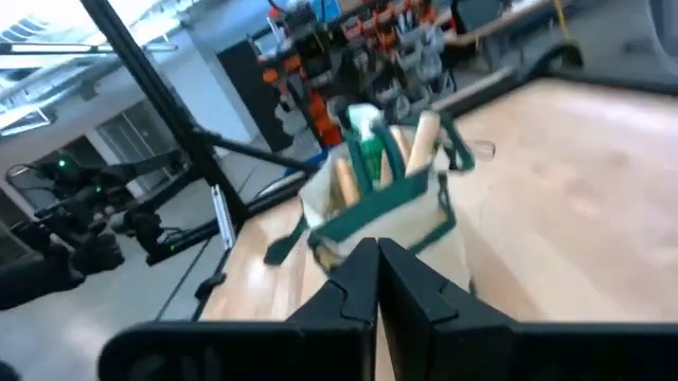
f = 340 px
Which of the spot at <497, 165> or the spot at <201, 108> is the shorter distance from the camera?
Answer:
spot at <497, 165>
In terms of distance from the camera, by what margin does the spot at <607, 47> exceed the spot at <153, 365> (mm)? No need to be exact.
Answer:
2850
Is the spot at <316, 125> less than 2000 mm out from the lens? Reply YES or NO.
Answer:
NO.
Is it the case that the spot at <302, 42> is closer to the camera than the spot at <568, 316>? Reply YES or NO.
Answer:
NO.
